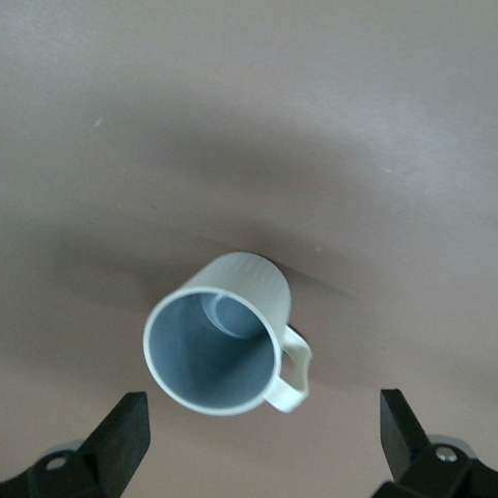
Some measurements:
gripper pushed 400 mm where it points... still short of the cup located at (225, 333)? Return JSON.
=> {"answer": false}
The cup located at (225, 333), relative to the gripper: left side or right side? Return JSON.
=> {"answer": "left"}
